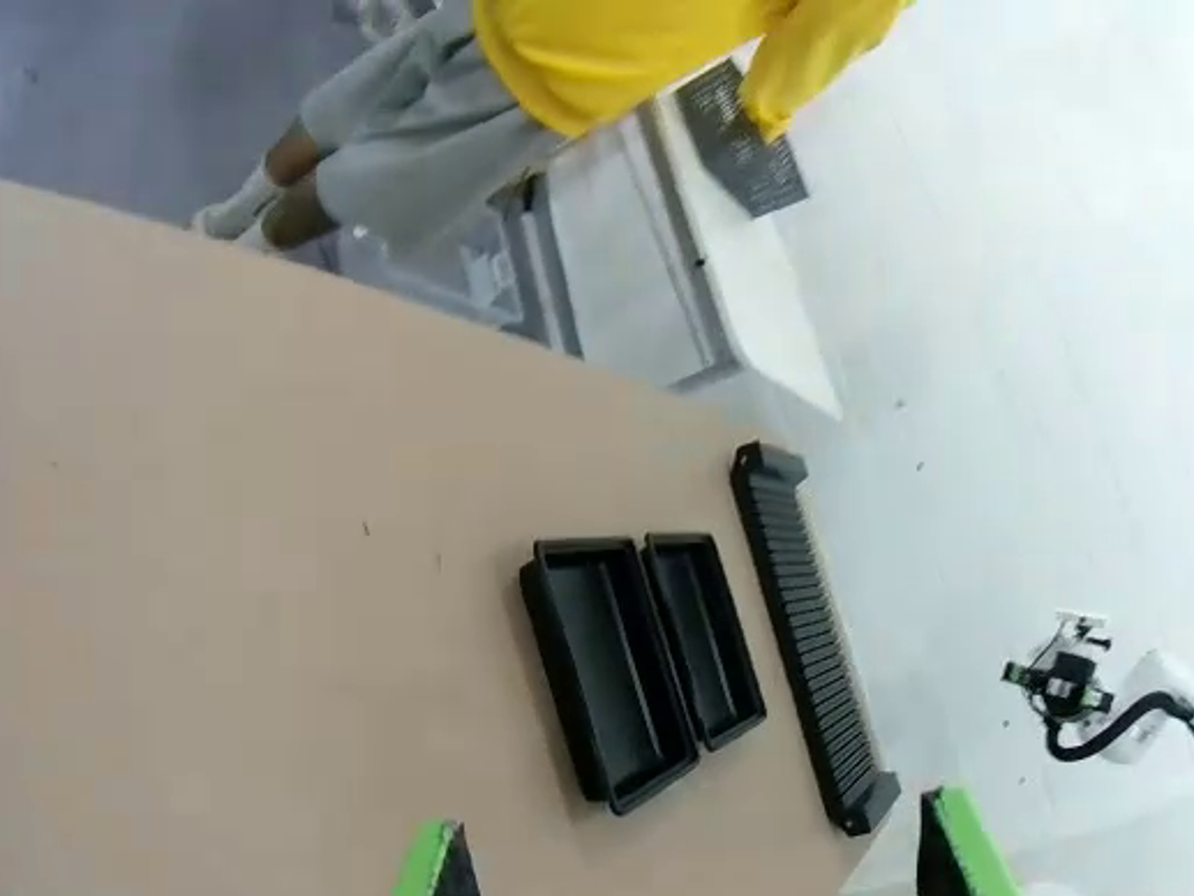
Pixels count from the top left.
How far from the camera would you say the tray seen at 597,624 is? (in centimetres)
62.4
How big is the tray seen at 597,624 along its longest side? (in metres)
0.189
